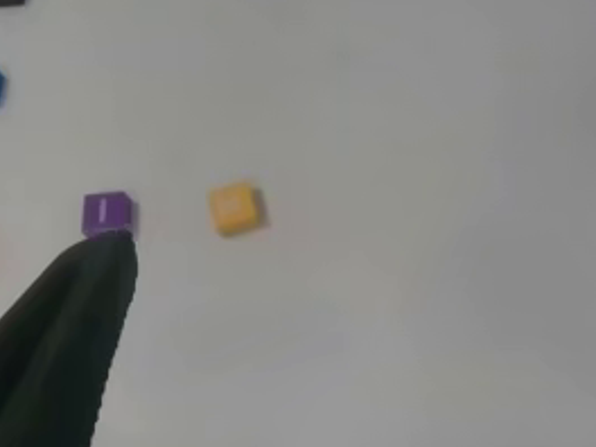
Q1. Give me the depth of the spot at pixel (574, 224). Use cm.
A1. 47.6 cm

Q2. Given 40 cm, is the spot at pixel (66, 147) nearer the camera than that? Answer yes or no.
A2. no

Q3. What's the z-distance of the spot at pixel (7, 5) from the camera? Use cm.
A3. 63.2 cm

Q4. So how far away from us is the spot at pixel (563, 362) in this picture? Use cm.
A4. 44.1 cm

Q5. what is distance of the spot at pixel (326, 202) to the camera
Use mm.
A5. 515 mm

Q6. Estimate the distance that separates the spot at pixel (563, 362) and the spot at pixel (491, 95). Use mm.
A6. 197 mm

